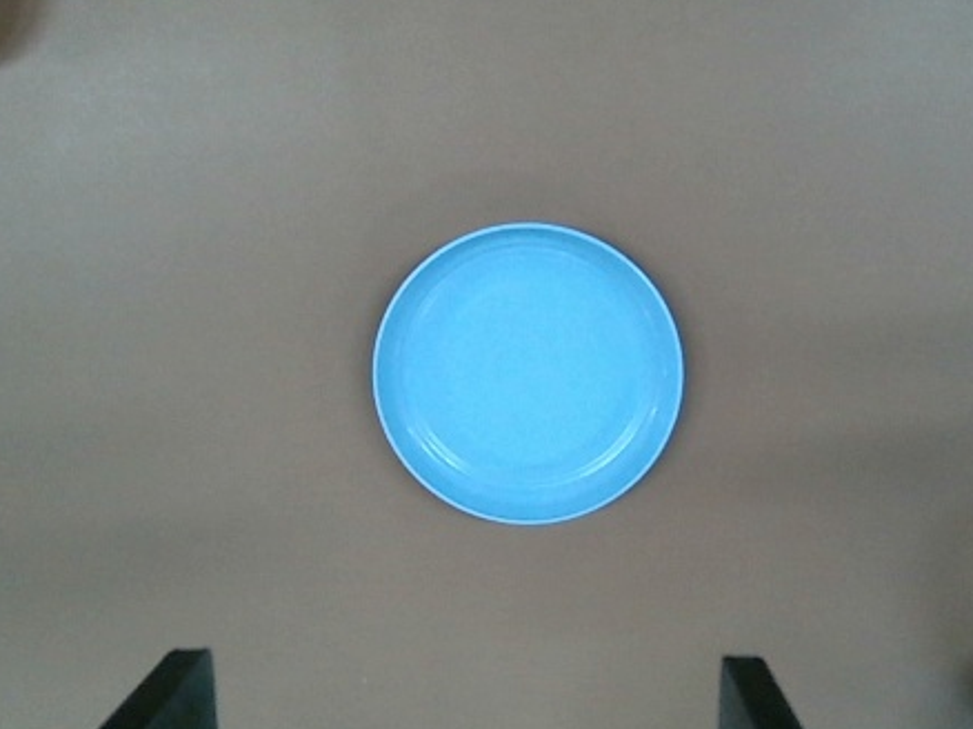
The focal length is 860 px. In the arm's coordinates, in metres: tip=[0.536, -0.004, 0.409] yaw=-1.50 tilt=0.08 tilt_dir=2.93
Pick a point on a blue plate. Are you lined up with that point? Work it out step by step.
Blue plate: at (529, 361)
Spot straight below the gripper: (523, 334)
Gap right in the image ~ 0.004 m
Gap up in the image ~ -0.018 m
Image right, in the arm's axes = (cos(yaw), sin(yaw)) = (cos(-1.50), sin(-1.50)) = (0.071, -0.997)
Image up, in the arm's axes = (-sin(yaw), cos(yaw)) = (0.997, 0.071)
Move = gap right * image right + gap up * image up = 0.004 * (0.071, -0.997) + (-0.018) * (0.997, 0.071) = (-0.018, -0.005) m
Goal = tip + move = (0.536, -0.004) + (-0.018, -0.005) = (0.518, -0.009) m
Length of the move = sqrt((-0.018)**2 + (-0.005)**2) = 0.019 m
Lined up (within 0.02 m)? 0.019 < 0.02, so yes
